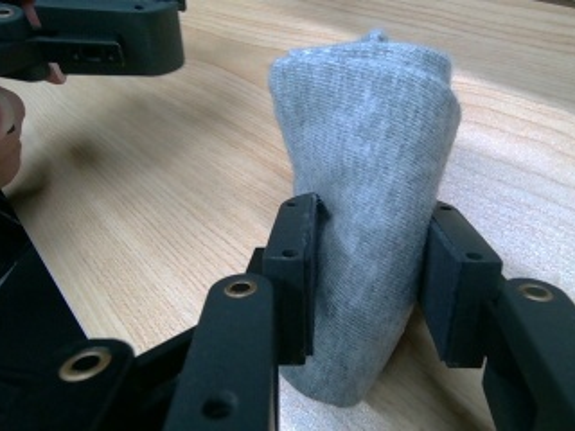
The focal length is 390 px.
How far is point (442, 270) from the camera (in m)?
0.08
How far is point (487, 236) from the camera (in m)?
0.11
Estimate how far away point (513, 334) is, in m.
0.06
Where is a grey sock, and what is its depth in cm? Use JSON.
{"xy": [363, 99], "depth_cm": 7.6}
